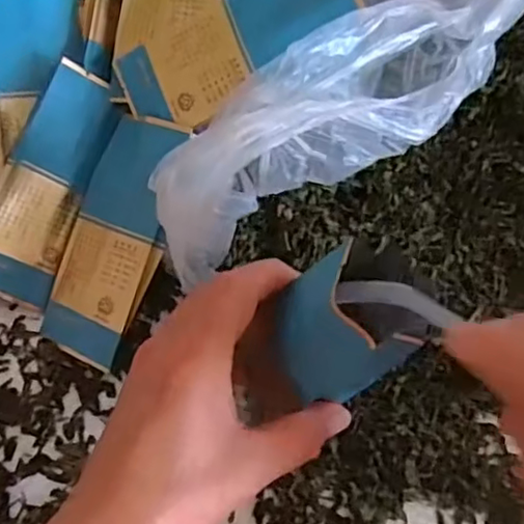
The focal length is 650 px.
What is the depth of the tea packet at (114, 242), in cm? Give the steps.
Edge pixels: (162, 121), (73, 356)
Actual span ≈ 13.3 cm
Span in pixels = √((162 − 73)² + (356 − 121)²) = 251 px
Depth = focal length × actual span / span in pixels = 650 × 13.3 / 251 = 34.4 cm
